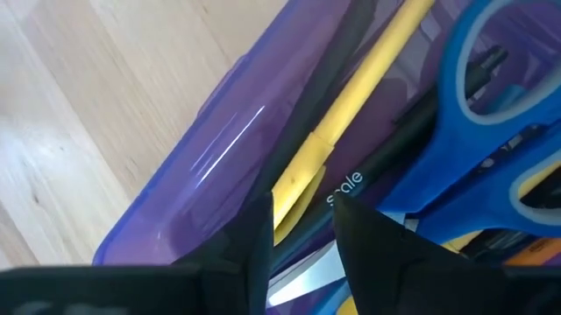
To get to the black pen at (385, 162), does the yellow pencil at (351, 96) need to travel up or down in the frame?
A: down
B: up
A
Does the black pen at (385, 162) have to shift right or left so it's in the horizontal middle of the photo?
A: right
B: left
B
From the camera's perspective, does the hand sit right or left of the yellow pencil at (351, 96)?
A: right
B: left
B
